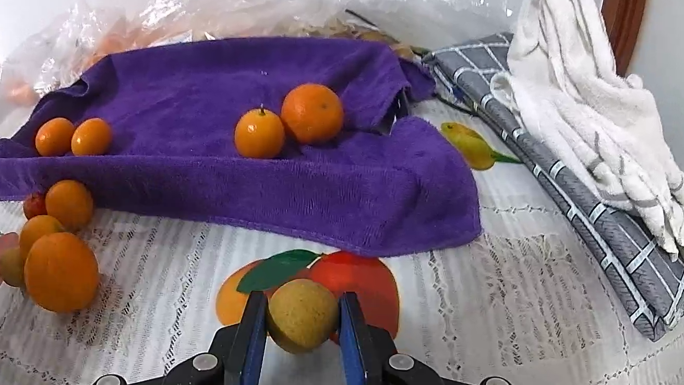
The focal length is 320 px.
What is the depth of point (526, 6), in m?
0.229
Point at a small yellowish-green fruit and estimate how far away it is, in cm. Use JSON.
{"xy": [301, 322], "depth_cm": 10.0}
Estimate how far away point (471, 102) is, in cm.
24.8
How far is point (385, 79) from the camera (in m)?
0.229
